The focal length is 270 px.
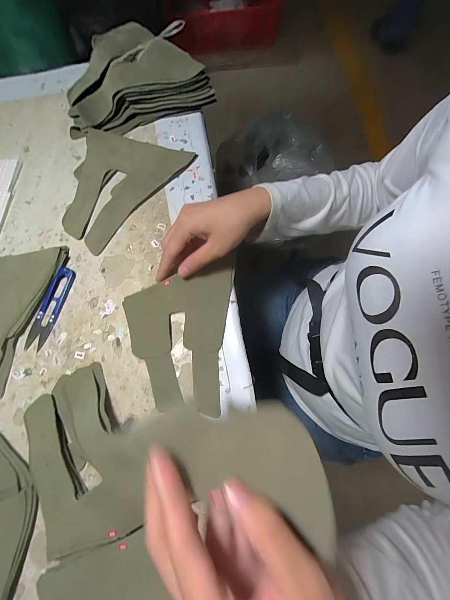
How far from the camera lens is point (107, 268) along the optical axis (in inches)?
13.51

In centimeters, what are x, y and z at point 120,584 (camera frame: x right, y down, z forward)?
(-9.6, 25.9, 24.5)

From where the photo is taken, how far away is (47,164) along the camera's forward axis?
1.271 ft

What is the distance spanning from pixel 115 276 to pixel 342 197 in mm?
291

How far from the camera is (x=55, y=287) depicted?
33.2 centimetres

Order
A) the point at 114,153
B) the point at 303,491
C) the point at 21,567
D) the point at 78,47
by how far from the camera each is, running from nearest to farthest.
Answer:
the point at 303,491 → the point at 21,567 → the point at 114,153 → the point at 78,47

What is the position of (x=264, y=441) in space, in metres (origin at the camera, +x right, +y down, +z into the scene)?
(0.024, 0.088, 0.168)

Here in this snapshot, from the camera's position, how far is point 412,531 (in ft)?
0.815

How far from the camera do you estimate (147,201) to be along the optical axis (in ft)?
1.196

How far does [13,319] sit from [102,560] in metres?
0.263

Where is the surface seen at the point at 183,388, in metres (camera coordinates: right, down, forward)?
(-0.047, 0.097, 0.300)

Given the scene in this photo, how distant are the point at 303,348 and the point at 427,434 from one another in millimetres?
210

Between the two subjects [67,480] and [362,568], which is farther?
[67,480]

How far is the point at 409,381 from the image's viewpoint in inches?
7.32

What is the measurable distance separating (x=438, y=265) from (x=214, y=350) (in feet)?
0.710

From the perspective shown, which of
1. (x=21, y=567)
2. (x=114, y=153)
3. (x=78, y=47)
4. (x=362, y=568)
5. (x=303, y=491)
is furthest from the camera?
(x=78, y=47)

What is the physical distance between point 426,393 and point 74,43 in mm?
2207

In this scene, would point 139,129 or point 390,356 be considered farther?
point 139,129

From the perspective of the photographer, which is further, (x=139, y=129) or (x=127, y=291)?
(x=139, y=129)

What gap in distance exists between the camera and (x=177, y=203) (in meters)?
0.363

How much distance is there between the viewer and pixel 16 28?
1204 millimetres

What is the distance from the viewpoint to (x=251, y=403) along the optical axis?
0.955 feet

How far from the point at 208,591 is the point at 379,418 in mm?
157
